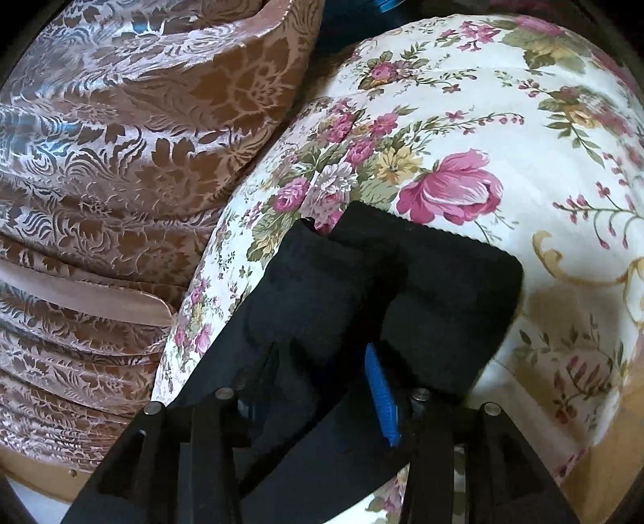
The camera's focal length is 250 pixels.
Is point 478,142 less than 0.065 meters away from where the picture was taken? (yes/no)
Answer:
No.
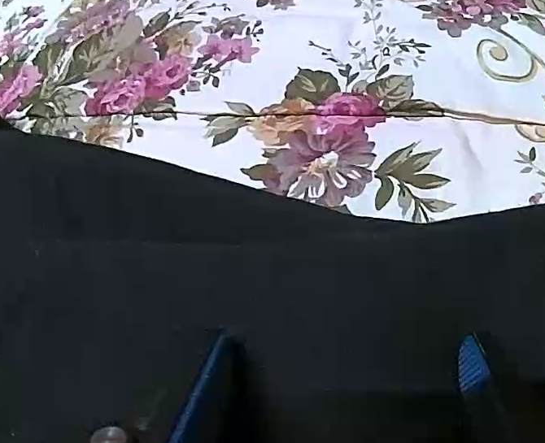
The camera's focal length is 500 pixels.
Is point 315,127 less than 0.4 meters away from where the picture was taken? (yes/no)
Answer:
Yes.
